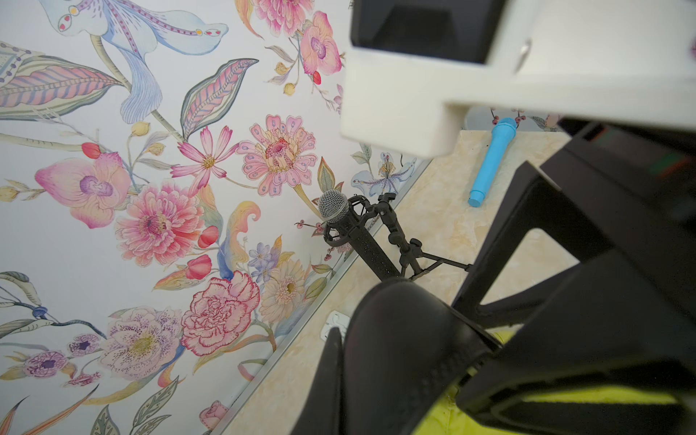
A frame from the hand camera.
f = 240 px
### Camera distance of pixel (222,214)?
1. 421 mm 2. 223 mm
1.

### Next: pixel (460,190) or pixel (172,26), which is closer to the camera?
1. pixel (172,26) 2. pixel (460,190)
1.

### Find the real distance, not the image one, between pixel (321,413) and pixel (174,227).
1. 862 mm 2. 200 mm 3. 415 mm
3.

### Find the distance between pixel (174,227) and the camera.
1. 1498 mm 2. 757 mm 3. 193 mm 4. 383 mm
4.

